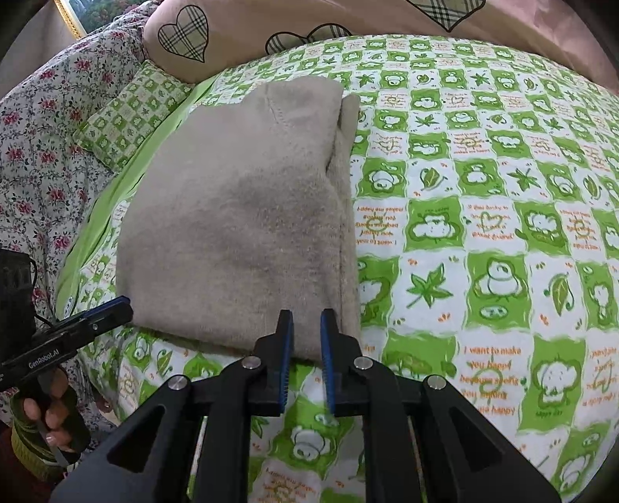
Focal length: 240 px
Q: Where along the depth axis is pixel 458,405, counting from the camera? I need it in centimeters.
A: 5.2 centimeters.
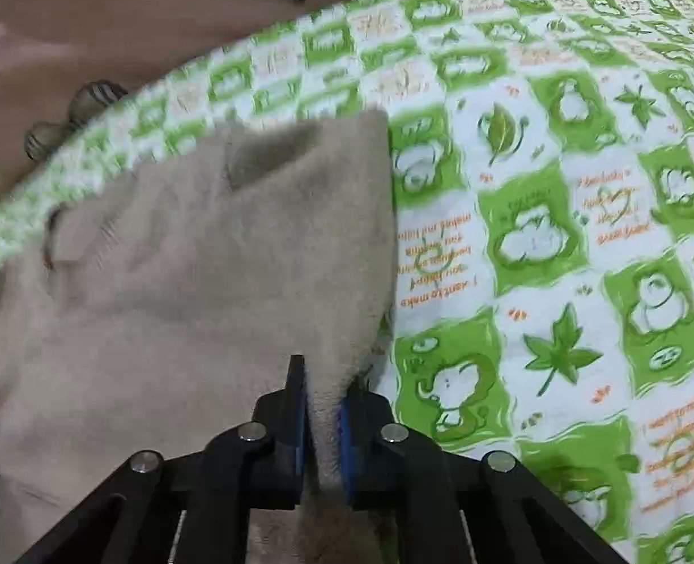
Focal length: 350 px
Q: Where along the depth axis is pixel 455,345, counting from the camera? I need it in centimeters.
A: 11.1 centimeters.
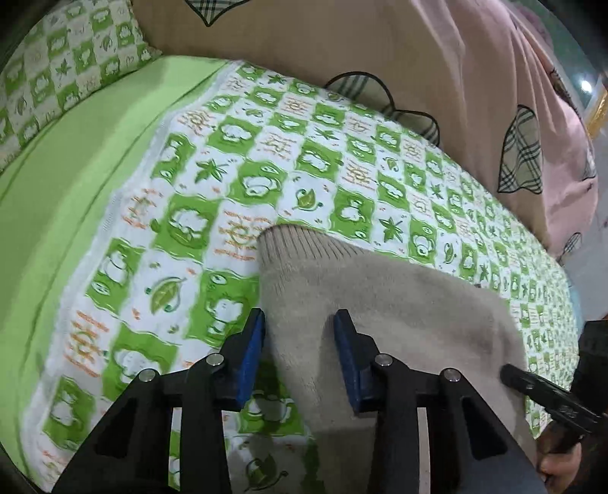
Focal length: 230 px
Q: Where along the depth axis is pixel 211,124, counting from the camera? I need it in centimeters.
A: 18.6 centimeters.
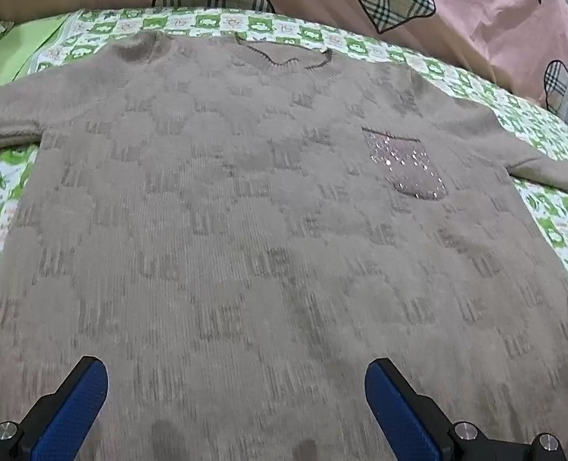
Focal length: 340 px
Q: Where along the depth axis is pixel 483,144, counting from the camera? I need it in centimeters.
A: 39.7 centimeters.
